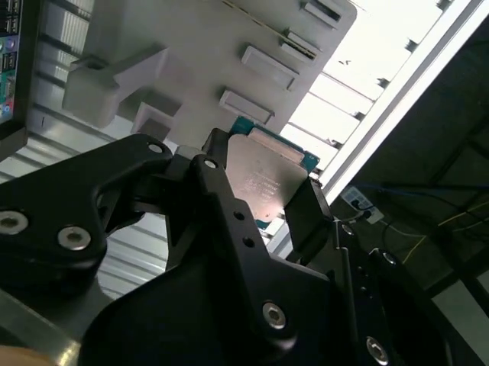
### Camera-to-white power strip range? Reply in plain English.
The distance from the camera to the white power strip comes out to 1306 mm.

